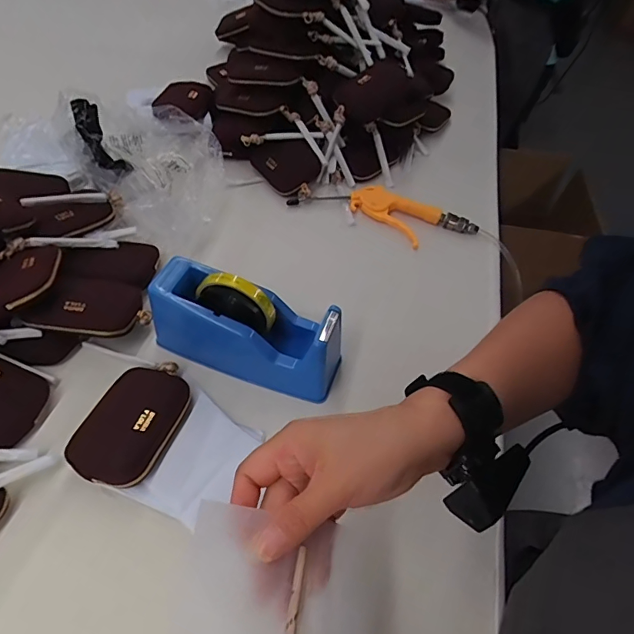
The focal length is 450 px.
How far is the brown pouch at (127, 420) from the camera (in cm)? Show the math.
Edge pixels: (165, 371), (91, 482)
True size ≈ 13.0 cm
Apparent size = √((165 - 91)² + (482 - 371)²) = 133 px
Depth = focal length · true size / apparent size = 450 · 13.0 / 133 = 44.0 cm
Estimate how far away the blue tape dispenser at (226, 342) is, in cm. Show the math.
Edge pixels: (148, 296), (340, 358)
True size ≈ 21.3 cm
Apparent size = √((340 - 148)² + (358 - 296)²) = 202 px
Depth = focal length · true size / apparent size = 450 · 21.3 / 202 = 47.5 cm
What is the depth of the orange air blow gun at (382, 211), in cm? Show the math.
Edge pixels: (287, 200), (479, 229)
True size ≈ 28.9 cm
Apparent size = √((479 - 287)² + (229 - 200)²) = 194 px
Depth = focal length · true size / apparent size = 450 · 28.9 / 194 = 67.0 cm
